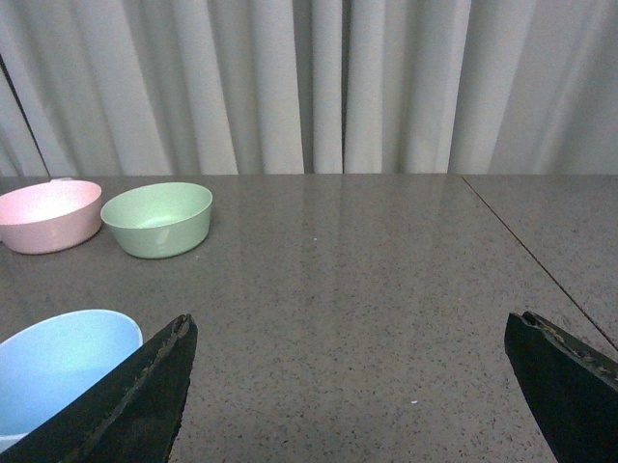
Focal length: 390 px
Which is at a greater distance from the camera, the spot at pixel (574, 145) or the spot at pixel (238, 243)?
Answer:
The spot at pixel (574, 145)
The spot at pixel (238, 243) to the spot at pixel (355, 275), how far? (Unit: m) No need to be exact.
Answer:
About 0.14 m
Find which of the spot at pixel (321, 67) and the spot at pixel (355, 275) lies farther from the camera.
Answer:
The spot at pixel (321, 67)
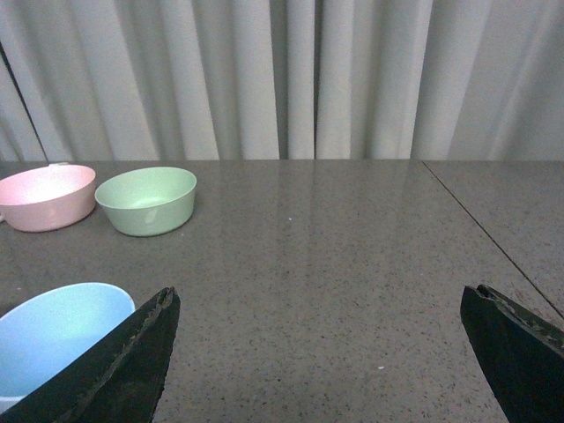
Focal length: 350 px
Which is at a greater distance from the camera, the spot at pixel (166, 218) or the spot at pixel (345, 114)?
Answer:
The spot at pixel (345, 114)
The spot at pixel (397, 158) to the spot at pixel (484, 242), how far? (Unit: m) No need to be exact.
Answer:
About 0.28 m
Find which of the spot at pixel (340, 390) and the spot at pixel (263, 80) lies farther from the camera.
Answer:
The spot at pixel (263, 80)
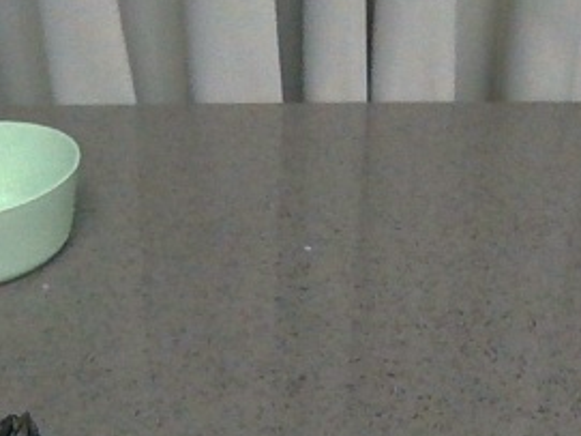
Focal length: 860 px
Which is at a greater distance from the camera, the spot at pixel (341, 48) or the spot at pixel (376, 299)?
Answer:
The spot at pixel (341, 48)
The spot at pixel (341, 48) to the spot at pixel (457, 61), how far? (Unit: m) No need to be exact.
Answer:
About 0.09 m
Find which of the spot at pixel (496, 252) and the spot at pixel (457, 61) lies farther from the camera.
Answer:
The spot at pixel (457, 61)
